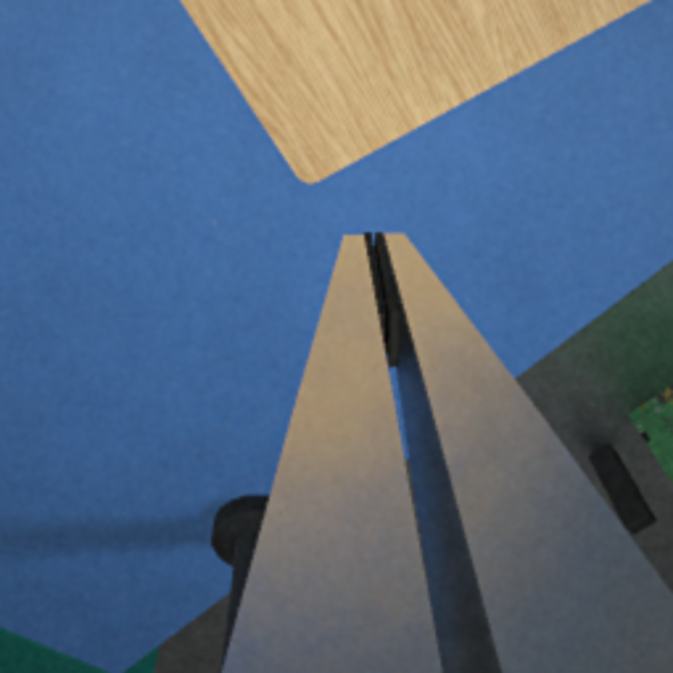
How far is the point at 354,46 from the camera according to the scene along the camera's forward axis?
336 mm

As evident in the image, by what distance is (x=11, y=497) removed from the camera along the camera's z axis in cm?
60.3

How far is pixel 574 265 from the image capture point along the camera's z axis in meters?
0.454

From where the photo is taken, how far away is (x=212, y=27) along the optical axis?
325 millimetres

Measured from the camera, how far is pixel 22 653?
190.1cm

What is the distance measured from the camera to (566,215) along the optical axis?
425 millimetres

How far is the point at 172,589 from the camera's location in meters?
0.705

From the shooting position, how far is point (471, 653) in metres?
0.064
